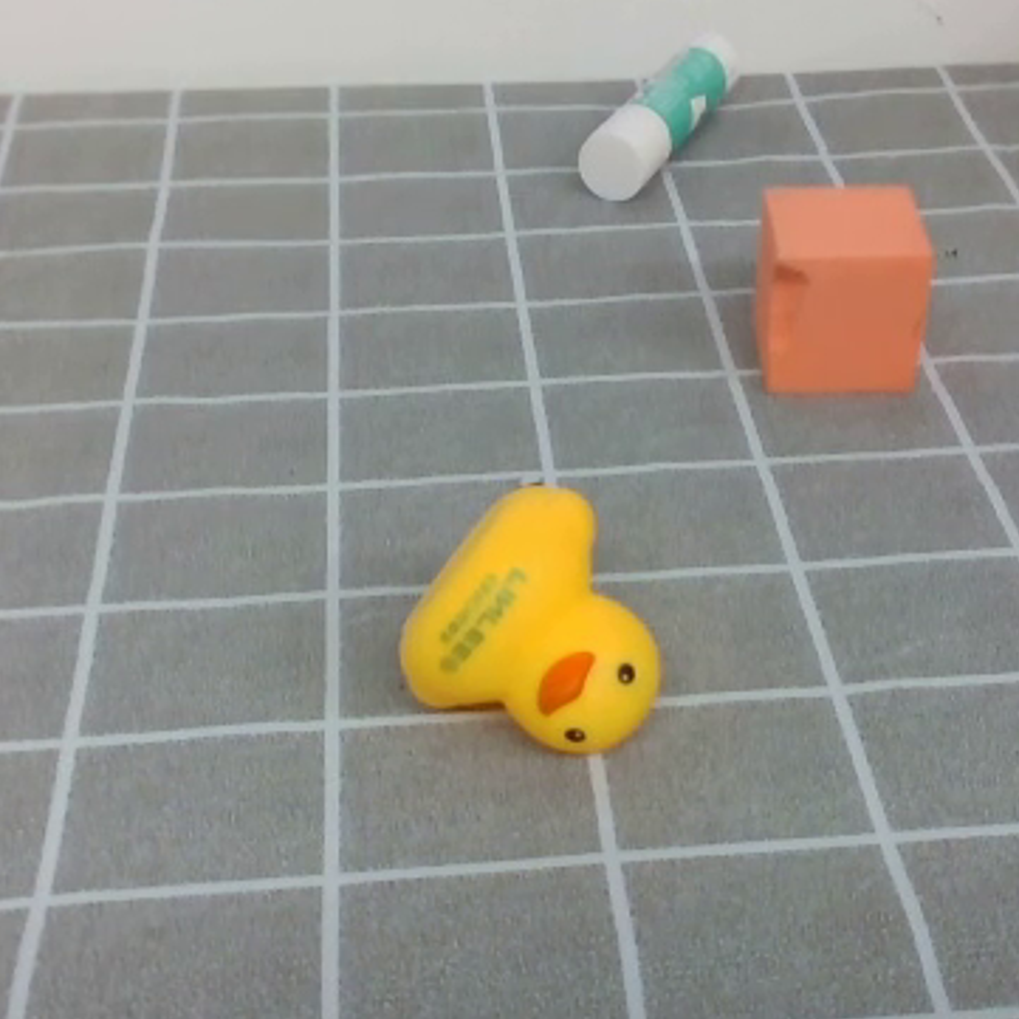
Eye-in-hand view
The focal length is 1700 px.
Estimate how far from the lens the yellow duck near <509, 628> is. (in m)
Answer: It's about 0.303 m away.
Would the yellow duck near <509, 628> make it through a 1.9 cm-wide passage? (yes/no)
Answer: No
